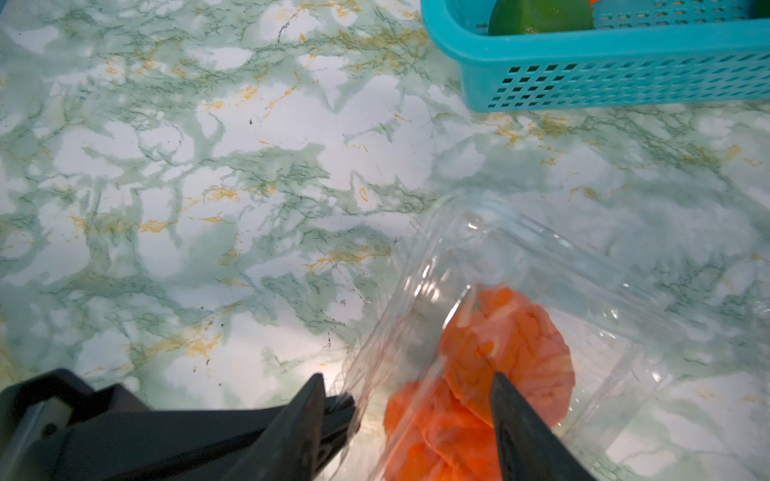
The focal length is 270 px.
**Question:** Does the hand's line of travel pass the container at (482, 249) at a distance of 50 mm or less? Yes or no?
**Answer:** no

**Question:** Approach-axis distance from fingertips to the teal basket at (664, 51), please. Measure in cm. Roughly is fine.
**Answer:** 9 cm

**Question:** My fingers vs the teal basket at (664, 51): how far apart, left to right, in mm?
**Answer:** right: 125 mm

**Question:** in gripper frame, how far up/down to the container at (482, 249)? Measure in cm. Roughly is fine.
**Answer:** down: 2 cm

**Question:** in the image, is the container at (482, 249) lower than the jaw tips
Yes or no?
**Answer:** no

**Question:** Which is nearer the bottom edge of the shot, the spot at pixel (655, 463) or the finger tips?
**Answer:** the spot at pixel (655, 463)

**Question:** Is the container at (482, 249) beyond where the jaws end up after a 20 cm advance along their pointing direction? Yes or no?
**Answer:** no

